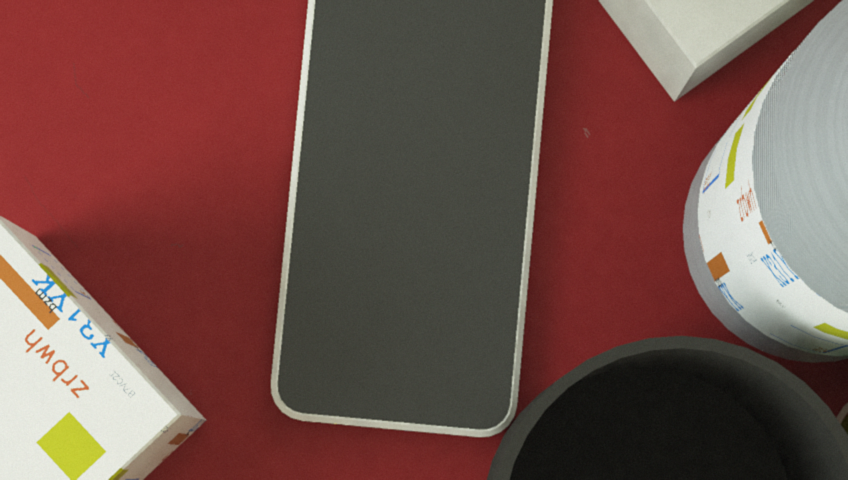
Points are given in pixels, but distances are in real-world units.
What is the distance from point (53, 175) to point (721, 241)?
20.2 centimetres

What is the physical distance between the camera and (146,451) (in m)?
0.614

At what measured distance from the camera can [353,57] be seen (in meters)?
0.674

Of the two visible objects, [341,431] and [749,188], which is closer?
[749,188]

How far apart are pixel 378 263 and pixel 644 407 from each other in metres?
0.086

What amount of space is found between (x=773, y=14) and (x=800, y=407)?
11.6 cm

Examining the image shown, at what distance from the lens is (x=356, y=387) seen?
2.180 ft

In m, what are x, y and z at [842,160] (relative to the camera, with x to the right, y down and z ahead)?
(0.084, -0.016, 0.469)

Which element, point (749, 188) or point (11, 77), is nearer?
point (749, 188)

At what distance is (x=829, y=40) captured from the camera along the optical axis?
484mm

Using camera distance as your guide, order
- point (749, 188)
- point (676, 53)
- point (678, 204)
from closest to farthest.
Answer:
point (749, 188) → point (676, 53) → point (678, 204)

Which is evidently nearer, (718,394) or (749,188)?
(749,188)

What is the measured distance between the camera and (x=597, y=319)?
674 millimetres

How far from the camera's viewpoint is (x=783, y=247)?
0.517 m

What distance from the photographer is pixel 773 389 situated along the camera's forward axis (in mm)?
588

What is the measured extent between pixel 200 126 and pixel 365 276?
66mm

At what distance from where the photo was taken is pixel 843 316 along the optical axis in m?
0.531

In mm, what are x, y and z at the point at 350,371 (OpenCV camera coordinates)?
(-21, 37, 665)

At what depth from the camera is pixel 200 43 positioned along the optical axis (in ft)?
2.241

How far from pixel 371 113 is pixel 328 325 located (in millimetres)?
62

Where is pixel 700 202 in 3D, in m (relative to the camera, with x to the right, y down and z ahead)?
(0.075, -0.010, 0.632)

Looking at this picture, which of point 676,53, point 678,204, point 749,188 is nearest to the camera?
point 749,188
